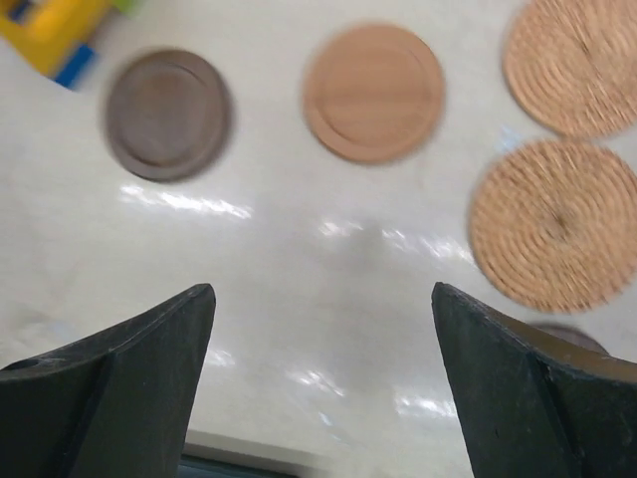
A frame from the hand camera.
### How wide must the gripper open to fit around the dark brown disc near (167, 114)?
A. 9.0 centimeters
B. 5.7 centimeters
A

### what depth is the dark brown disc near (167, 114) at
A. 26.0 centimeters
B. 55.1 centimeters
A

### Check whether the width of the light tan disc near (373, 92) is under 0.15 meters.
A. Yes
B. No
A

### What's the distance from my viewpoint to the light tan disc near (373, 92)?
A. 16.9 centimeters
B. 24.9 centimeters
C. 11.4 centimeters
B

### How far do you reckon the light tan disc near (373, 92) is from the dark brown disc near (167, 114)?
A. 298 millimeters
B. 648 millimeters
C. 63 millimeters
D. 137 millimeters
D

